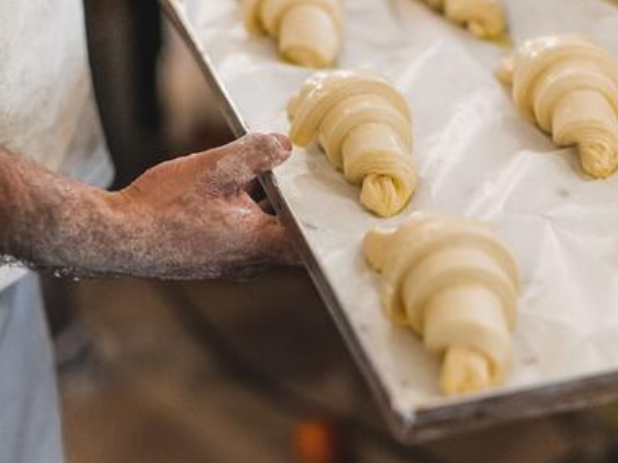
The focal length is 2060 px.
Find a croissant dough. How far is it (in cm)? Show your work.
Position in the image: (450, 293)
Endpoints: (406, 219), (500, 379)
Apparent span = sqrt((500 - 406)**2 + (379 - 219)**2) = 186 px
Physical span ~ 12.0 cm
Depth = focal length * physical span / apparent span = 2060 * 12.0 / 186 = 132.9 cm
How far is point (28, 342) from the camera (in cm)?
174.4
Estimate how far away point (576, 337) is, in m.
1.33
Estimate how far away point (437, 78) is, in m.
1.67
